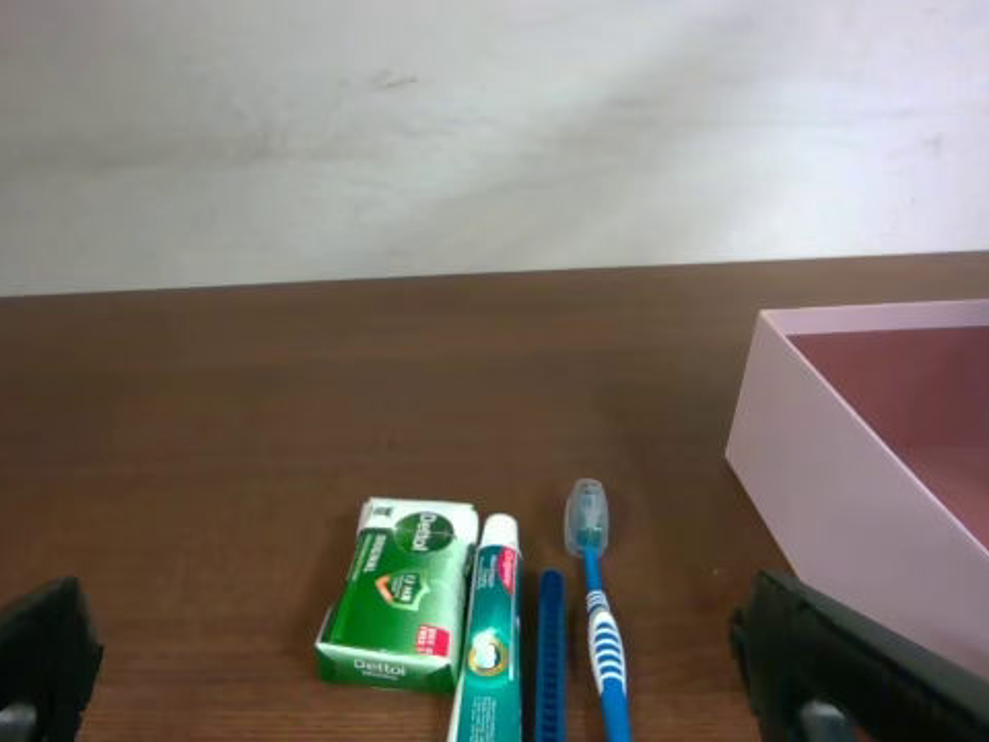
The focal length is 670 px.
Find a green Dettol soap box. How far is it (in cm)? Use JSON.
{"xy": [390, 631], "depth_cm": 26.4}
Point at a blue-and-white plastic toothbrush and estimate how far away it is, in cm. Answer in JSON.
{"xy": [588, 506], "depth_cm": 32.5}
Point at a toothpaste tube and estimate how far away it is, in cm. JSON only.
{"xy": [487, 710], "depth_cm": 24.7}
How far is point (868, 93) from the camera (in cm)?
54.0
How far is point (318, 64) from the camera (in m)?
0.539
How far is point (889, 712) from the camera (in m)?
0.066
